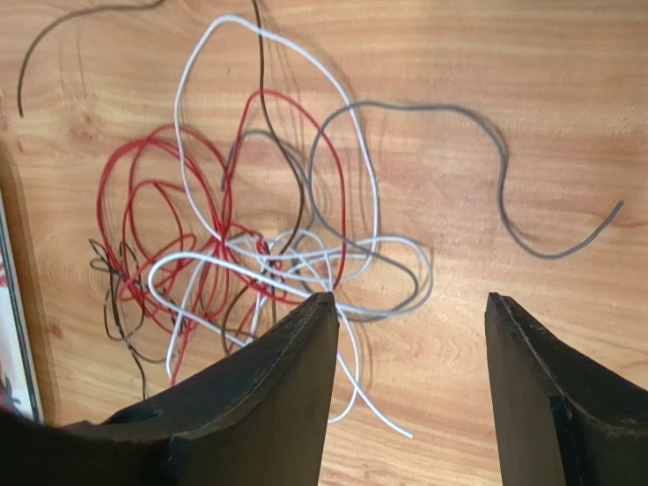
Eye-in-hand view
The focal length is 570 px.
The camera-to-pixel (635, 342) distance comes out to 24.5 cm.
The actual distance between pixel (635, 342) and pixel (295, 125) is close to 20.6 cm.
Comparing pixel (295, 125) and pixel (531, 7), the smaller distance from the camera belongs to pixel (531, 7).
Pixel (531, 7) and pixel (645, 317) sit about 14.8 cm from each other.
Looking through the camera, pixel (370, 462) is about 34.5 cm away.
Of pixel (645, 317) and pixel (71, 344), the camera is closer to pixel (645, 317).
